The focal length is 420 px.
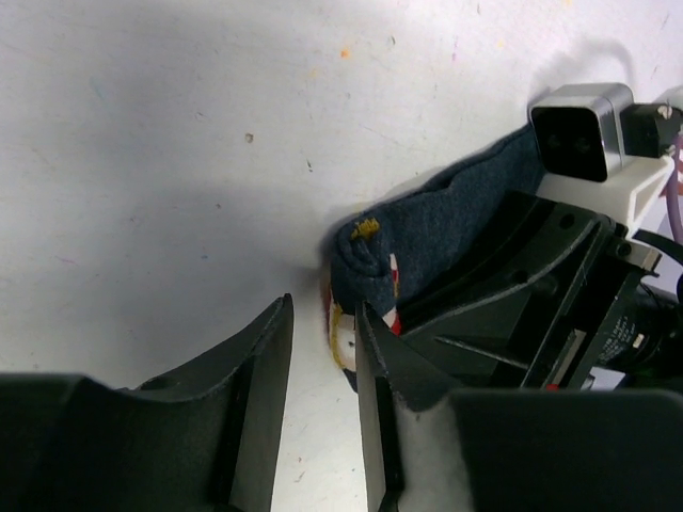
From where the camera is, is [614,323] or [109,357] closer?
[109,357]

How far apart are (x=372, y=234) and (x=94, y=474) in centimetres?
14.1

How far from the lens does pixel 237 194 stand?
0.436 feet

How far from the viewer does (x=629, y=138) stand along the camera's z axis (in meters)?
0.194

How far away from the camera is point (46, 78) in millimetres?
91

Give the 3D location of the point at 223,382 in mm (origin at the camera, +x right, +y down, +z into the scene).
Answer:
(-20, 22, 73)

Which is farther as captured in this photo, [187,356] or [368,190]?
[368,190]

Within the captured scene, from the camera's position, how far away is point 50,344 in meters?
0.114

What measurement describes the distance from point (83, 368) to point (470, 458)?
0.417 feet

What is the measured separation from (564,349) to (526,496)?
18.8 centimetres

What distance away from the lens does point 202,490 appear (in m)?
0.063

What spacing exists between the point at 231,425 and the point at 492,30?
0.614 ft

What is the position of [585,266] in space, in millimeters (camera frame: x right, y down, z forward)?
(110, 3, 185)

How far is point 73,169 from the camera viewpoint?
101 mm

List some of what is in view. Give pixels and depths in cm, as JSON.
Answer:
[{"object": "navy sock", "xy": [448, 213], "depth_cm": 19.3}]

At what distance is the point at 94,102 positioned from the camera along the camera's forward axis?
99 mm

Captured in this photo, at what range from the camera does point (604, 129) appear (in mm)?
190

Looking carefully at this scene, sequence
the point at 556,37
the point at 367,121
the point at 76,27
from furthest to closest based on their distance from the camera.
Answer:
the point at 556,37
the point at 367,121
the point at 76,27
